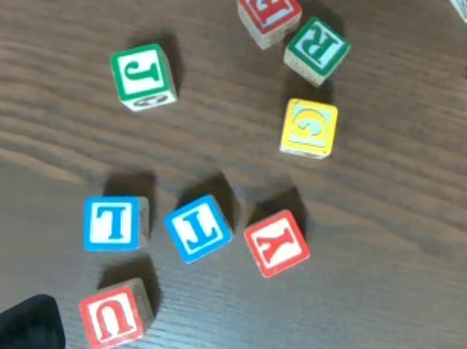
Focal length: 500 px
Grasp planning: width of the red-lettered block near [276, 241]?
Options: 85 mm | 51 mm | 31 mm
31 mm

